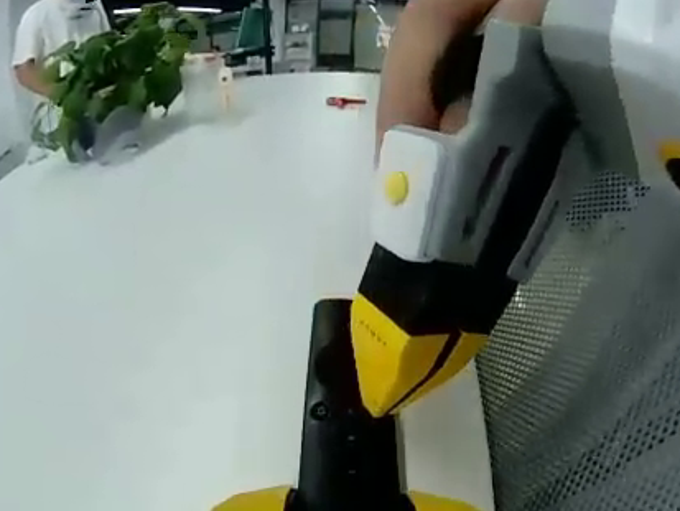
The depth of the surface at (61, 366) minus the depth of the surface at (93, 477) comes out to 0.050 meters.
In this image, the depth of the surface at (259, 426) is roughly 0.134 meters.
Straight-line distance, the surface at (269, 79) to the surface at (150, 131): 0.713 meters.
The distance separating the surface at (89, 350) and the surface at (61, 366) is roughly 0.023 meters.
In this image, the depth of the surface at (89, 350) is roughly 0.166 meters.
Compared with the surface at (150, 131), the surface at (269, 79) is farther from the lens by 0.573 meters.
